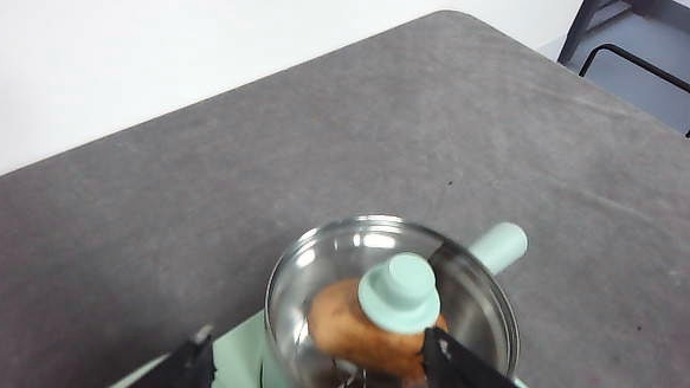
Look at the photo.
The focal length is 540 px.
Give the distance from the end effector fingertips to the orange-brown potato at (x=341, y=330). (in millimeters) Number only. 217
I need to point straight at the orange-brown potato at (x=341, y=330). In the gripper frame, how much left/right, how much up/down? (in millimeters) 12 to the right, then 113 down
